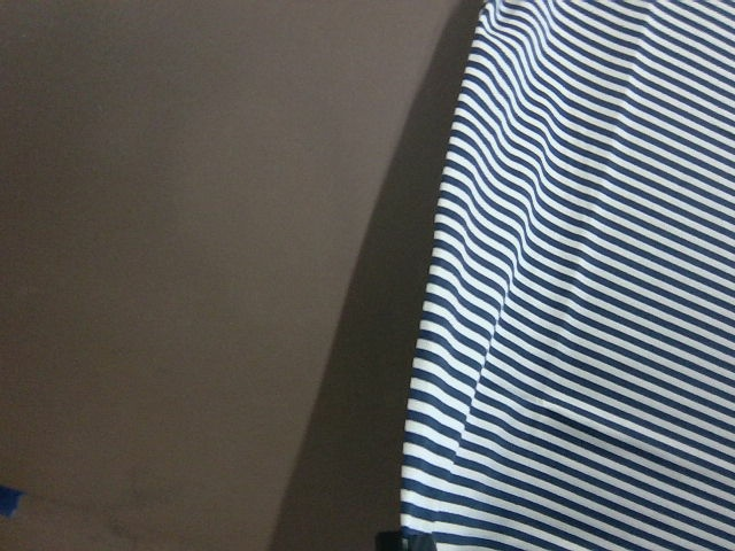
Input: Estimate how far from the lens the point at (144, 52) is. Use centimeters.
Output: 22.8
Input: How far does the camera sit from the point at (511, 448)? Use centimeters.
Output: 21.1
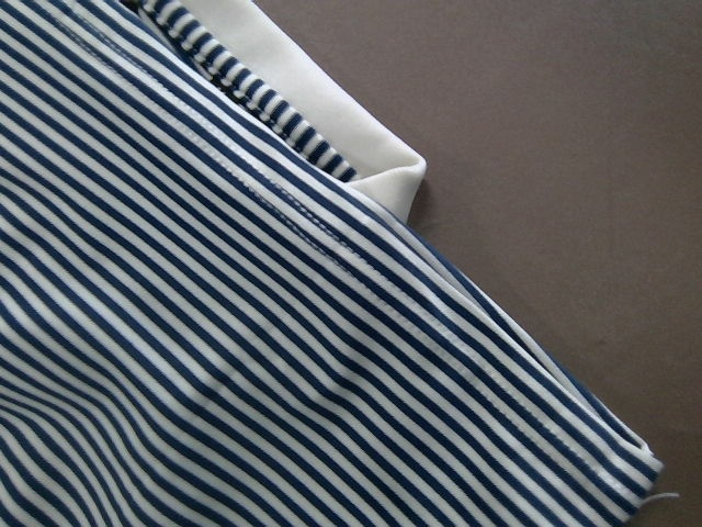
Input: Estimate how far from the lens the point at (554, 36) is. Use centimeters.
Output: 19.1
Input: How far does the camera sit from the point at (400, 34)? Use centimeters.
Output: 19.4
